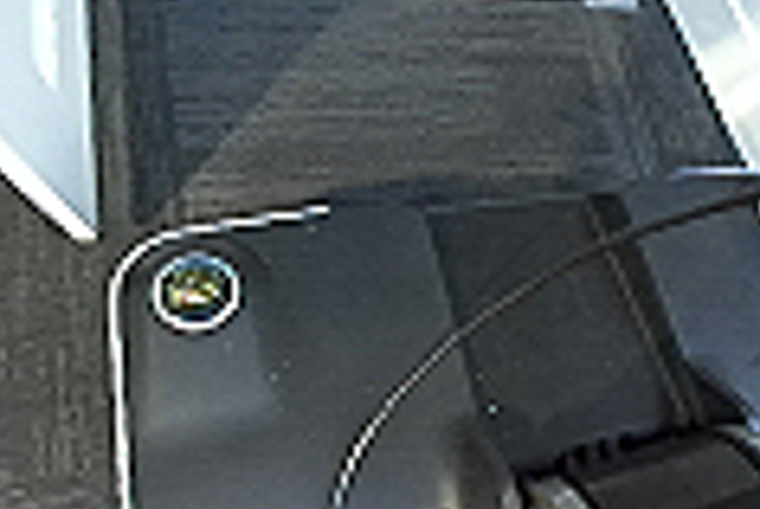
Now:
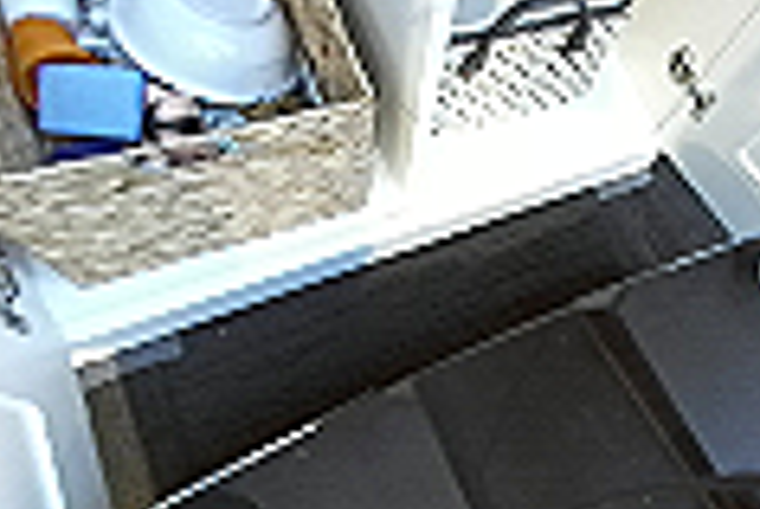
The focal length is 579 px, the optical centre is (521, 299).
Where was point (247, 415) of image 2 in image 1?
hidden
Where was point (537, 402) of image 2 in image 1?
[531, 258]
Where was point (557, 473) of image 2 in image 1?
[536, 319]
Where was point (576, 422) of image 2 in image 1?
[563, 283]
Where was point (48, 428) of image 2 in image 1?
[73, 168]
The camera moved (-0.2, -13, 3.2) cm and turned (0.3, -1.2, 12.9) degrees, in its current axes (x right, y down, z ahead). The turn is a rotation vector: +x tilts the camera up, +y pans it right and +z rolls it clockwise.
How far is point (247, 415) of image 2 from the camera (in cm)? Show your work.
Same point in image 1: hidden, so can't triangulate
Depth by eye ~ 66.0 cm
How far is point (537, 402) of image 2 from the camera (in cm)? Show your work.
Same point in image 1: (531, 258)
Lens distortion: small
Corrected for the turn = (531, 258) rotated by (-0.3, 1.2, -12.9) degrees = (534, 258)
Parallax in y = 258 - 402 = -144 px
Pixels from centre = 258 - 299 = -41 px
Depth = (focal length * move down - pixels from centre * move ahead) / parallax = (579 * (-13) - (-41) * 3.2) / (-144) = (-7527 - (-131.2)) / (-144) = -7395.8 / (-144) = 51.4 cm
